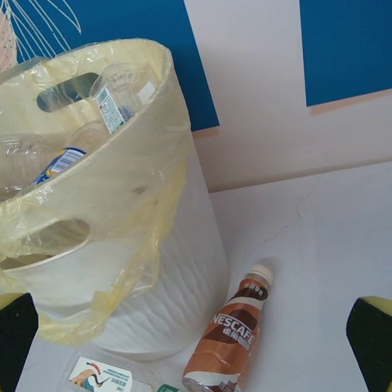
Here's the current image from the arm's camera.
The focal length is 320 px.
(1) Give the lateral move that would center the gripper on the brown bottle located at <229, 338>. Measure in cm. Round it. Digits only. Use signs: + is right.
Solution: 4
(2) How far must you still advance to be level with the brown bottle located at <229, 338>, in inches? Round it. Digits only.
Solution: 6
